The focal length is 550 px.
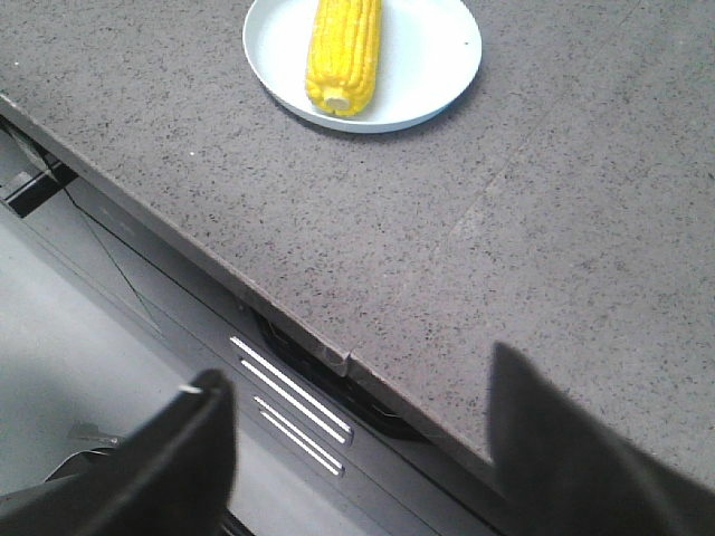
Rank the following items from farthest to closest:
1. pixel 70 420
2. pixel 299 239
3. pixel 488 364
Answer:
1. pixel 70 420
2. pixel 299 239
3. pixel 488 364

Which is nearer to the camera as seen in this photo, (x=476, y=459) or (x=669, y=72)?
(x=476, y=459)

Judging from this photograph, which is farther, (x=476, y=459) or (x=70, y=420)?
(x=70, y=420)

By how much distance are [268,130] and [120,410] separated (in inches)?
36.66

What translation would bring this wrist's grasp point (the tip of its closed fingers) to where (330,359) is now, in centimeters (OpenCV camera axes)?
(-1.7, 3.1, 21.6)

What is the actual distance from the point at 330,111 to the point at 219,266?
13.8cm

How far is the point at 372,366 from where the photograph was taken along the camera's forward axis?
315mm

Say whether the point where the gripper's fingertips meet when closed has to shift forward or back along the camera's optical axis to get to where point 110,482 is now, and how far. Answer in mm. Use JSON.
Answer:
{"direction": "back", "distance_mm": 43}

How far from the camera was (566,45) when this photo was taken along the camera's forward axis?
0.462 meters

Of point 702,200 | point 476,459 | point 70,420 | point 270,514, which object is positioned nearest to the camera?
point 476,459

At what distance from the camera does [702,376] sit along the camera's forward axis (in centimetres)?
32.6

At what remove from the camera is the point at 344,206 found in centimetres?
37.0

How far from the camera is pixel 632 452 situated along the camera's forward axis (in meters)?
0.079

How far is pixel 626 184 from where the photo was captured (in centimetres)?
39.3

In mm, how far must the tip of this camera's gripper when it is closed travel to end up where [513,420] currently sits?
30

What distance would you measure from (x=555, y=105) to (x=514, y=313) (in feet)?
0.605

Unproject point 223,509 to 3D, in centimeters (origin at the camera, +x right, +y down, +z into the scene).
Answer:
(-2.5, 4.9, 10.6)

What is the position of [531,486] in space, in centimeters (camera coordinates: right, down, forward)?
(3.0, 3.9, 9.5)

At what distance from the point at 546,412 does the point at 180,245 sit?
31.2cm

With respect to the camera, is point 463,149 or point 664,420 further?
point 463,149

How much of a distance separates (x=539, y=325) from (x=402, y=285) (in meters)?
0.086

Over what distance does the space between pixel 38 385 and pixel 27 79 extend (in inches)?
36.56

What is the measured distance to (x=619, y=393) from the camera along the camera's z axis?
1.044 feet

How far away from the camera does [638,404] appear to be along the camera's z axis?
1.035 ft

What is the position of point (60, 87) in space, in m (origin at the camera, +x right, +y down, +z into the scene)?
(-0.215, -0.123, 0.407)

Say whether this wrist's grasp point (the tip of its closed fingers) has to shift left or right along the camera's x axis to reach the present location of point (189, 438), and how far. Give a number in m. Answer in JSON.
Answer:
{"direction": "left", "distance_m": 0.029}

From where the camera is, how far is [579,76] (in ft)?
1.458
